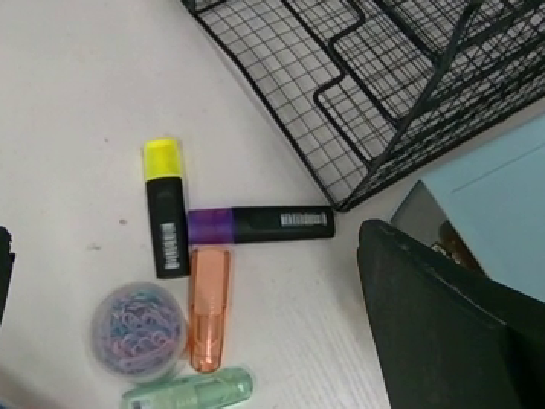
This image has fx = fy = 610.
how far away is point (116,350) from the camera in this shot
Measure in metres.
0.366 m

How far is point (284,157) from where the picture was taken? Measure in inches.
18.3 in

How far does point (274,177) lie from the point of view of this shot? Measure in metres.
0.459 m

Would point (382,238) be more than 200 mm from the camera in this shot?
No

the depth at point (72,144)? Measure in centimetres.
45.8 cm

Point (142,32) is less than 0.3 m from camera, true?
No

